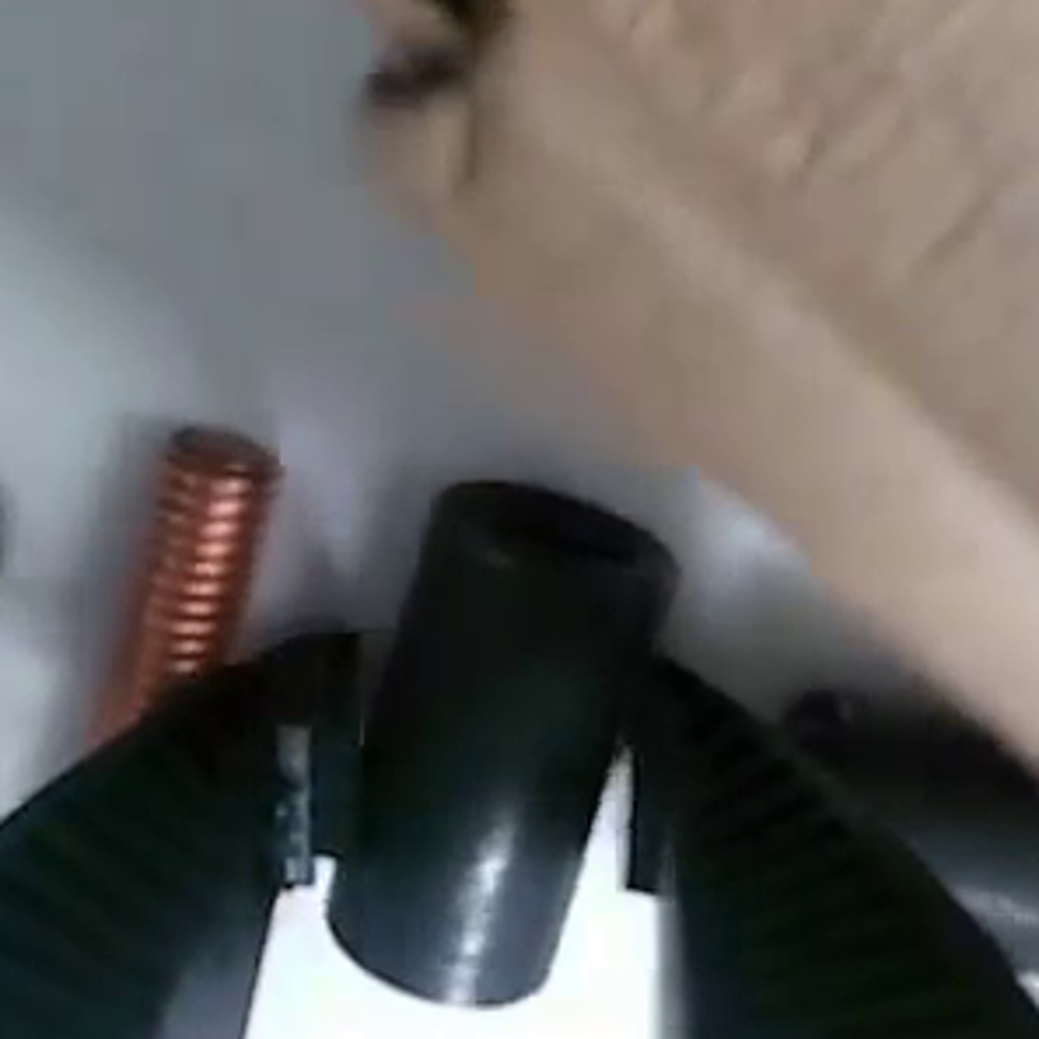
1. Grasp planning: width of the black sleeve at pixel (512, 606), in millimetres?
17 mm
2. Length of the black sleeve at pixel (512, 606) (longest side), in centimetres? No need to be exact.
Roughly 4 cm.
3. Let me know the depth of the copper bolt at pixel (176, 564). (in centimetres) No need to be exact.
It's roughly 11 cm from the lens.
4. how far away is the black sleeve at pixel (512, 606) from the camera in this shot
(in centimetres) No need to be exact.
10 cm or so.
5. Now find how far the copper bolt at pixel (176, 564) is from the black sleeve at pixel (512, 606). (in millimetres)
It's about 23 mm.
